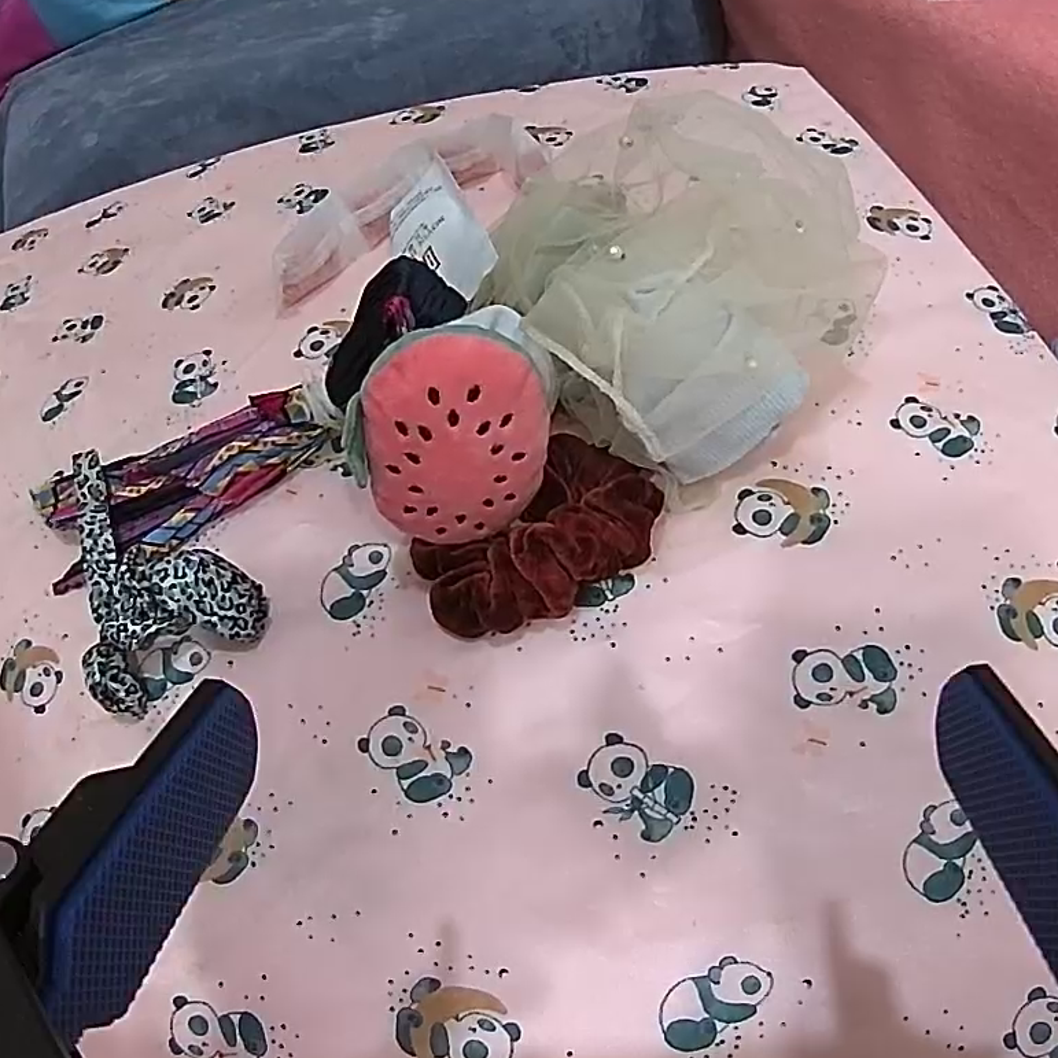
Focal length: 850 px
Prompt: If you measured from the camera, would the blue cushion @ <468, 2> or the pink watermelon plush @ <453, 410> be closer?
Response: the pink watermelon plush

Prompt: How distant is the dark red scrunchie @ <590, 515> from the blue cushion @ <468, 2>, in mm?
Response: 644mm

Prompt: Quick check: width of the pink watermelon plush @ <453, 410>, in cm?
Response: 5.7cm

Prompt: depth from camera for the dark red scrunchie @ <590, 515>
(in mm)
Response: 275mm

